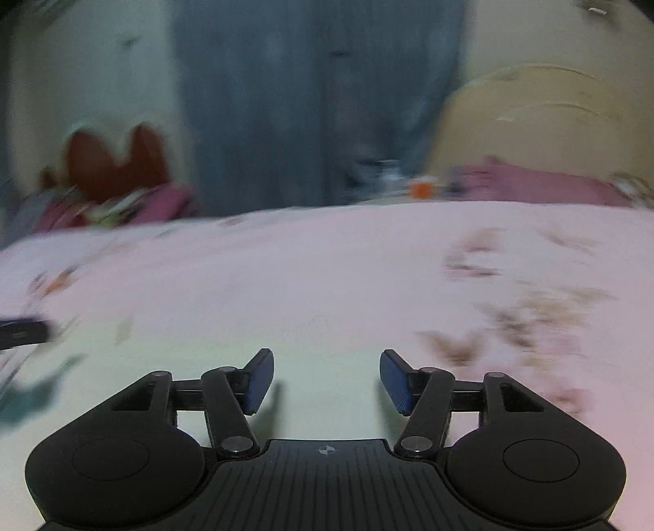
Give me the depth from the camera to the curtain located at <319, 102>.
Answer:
1.145 metres
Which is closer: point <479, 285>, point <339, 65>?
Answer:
point <479, 285>
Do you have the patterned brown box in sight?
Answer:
no
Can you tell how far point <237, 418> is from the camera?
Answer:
0.068 metres
